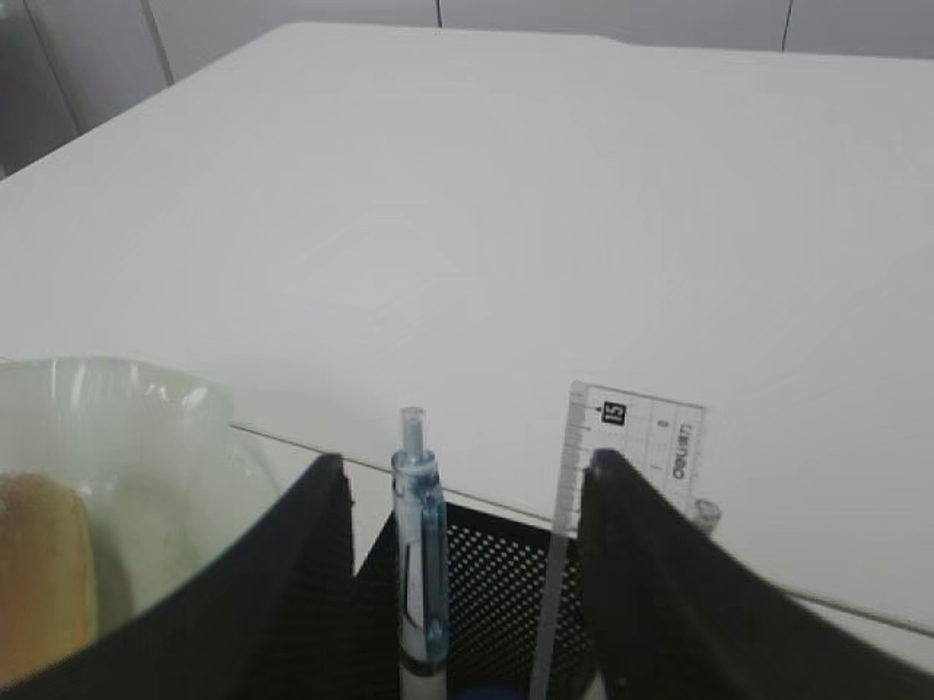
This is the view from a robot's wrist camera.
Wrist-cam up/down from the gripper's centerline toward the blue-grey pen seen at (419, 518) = down
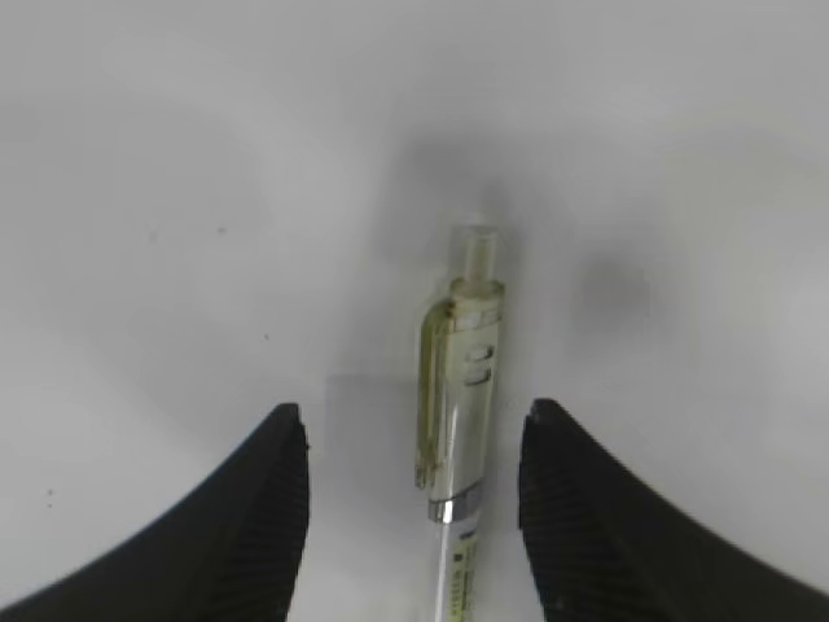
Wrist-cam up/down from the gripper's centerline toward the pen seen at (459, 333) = up
